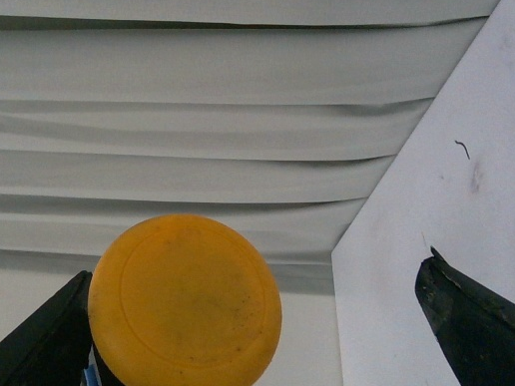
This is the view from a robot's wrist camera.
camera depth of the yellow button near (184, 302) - 3 inches
